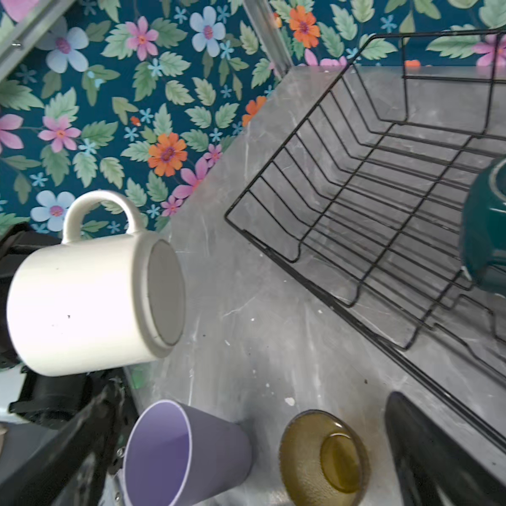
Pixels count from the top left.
From the camera's perspective, does the white ceramic mug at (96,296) sit right or left of the hand?
Answer:
left
Picture-wise, is the dish rack at (360,188) up or down from the white ceramic mug?
Answer:
up
Is the claw hovering to the right of the dish rack at (360,188)? Answer yes or no.
Answer:
no
How does the white ceramic mug compare with the dish rack at (360,188) in distance from the camera? Answer closer or farther.
Answer:
closer
